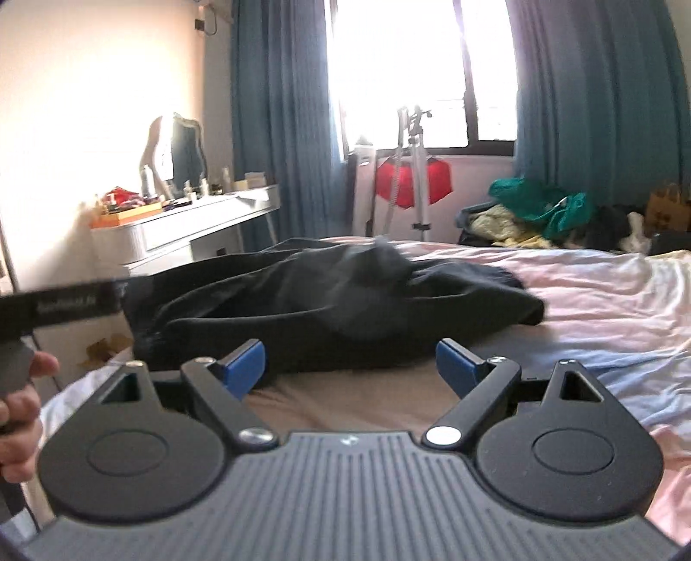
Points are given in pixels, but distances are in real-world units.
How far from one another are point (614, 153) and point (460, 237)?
1.13m

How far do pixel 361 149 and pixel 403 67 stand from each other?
3.678 feet

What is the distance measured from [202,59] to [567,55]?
241.0 centimetres

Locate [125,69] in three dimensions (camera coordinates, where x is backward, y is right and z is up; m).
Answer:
(-1.233, -1.300, 1.168)

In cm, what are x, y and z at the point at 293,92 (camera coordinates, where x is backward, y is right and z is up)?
(-197.4, -40.3, 125.0)

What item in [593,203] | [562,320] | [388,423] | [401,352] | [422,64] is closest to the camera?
[388,423]

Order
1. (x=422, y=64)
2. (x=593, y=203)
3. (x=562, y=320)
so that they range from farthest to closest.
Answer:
(x=422, y=64) > (x=593, y=203) > (x=562, y=320)

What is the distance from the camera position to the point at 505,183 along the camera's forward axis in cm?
157.7

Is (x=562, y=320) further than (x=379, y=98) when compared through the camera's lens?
No

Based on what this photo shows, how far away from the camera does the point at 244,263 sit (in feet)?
1.67

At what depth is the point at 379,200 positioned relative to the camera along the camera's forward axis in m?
1.61

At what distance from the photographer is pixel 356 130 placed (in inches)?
84.21

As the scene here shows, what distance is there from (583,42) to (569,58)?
0.18 metres

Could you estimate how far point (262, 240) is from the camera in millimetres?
2313

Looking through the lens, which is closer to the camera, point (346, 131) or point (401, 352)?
point (401, 352)

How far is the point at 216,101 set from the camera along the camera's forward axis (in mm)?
1997

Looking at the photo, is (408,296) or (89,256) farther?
(89,256)

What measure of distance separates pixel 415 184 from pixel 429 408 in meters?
1.30

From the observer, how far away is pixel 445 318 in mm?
414

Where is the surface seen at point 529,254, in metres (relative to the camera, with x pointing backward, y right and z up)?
(-0.711, 0.438, 0.044)

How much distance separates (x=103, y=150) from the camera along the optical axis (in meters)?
1.25

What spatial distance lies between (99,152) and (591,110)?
8.957 ft

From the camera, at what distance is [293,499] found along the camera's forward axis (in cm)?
4.2
